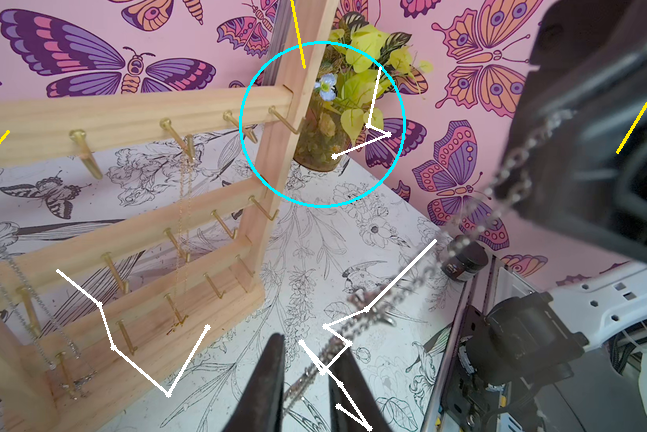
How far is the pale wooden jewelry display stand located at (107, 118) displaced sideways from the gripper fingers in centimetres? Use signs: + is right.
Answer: -10.0
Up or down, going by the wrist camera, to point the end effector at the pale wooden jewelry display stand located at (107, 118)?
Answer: up
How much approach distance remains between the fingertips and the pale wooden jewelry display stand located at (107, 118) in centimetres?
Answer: 7.2
